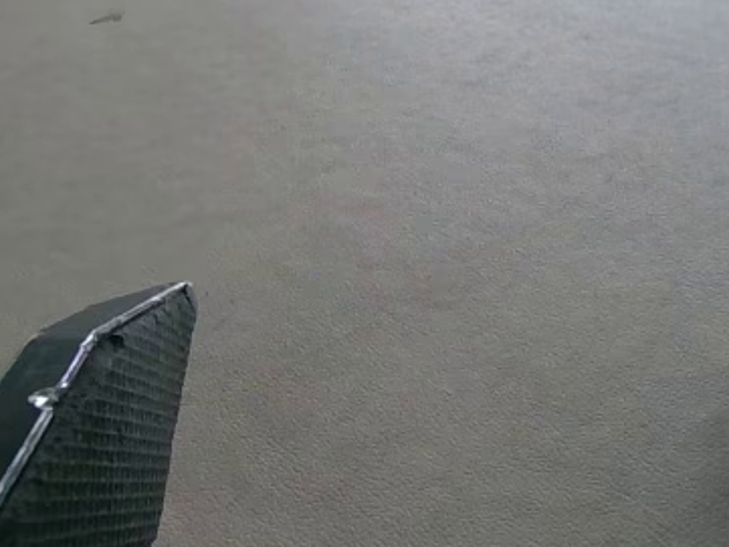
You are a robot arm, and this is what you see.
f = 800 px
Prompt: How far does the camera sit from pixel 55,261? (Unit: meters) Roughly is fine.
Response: I'd estimate 0.14 meters.

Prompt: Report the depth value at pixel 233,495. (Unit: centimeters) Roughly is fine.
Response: It's about 11 centimeters away.

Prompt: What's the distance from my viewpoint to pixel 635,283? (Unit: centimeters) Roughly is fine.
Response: Roughly 12 centimeters.

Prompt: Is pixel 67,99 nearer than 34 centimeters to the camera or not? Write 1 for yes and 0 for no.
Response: 1

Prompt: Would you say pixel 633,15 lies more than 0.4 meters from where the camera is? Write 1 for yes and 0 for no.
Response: 0

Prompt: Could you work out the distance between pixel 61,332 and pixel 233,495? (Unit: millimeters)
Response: Just about 37 millimeters.

